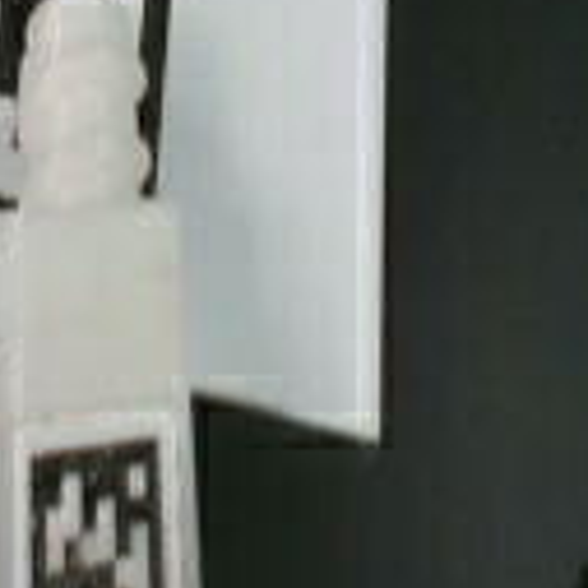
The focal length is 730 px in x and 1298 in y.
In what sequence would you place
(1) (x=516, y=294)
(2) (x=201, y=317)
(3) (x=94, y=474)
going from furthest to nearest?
(1) (x=516, y=294) > (2) (x=201, y=317) > (3) (x=94, y=474)

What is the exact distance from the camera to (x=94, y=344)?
112 millimetres

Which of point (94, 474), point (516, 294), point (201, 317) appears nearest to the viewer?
point (94, 474)

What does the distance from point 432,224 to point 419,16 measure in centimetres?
2.9

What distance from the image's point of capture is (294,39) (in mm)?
165

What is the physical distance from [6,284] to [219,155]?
56mm

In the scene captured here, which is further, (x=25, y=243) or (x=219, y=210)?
(x=219, y=210)

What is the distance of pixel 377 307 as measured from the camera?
0.159m

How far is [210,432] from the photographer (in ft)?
0.475

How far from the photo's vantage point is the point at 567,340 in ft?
0.558

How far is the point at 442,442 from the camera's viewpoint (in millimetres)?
158

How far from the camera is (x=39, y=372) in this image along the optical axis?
0.109 m

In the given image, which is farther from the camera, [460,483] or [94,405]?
[460,483]

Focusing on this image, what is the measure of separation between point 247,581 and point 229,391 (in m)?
0.021

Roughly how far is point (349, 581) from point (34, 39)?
0.274ft

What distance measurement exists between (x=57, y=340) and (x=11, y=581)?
21 mm

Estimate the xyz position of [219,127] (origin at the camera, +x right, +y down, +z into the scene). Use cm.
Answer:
(-1.6, -2.0, 15.6)

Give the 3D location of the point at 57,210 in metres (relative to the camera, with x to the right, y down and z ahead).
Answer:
(-0.038, -0.007, 0.114)

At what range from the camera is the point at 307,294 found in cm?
15.5

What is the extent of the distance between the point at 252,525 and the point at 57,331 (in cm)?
4.9

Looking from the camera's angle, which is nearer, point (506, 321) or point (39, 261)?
point (39, 261)

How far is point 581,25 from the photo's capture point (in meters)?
0.187

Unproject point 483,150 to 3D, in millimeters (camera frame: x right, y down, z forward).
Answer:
(43, -19, 173)
